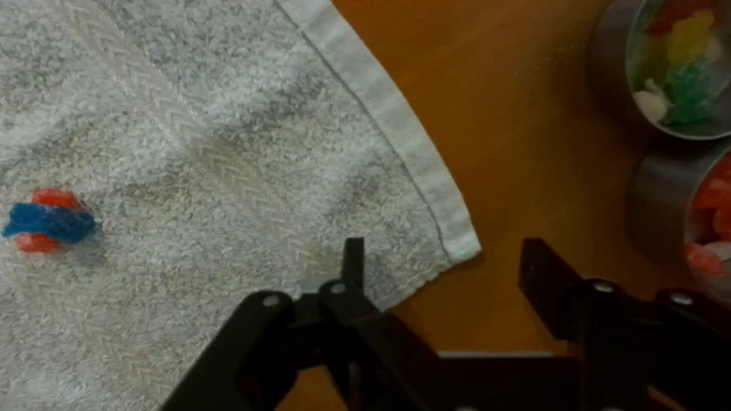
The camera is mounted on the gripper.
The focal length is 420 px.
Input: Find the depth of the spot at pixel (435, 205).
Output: I'd estimate 174 millimetres.
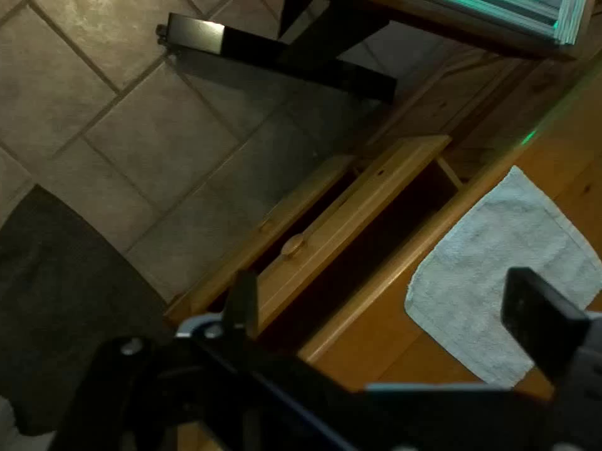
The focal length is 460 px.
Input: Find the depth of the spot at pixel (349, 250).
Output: I'd estimate 671 millimetres.
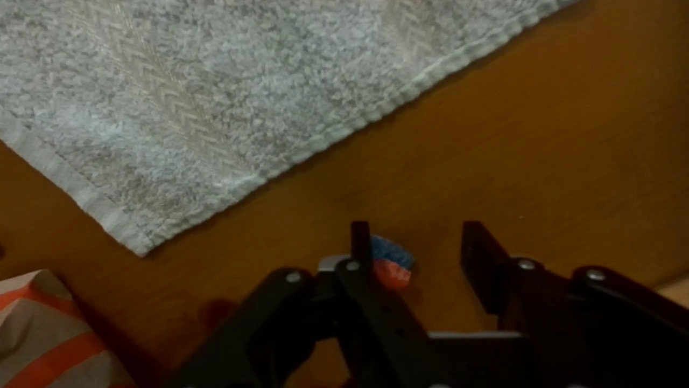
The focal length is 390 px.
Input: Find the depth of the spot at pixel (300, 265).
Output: I'd estimate 192 millimetres.
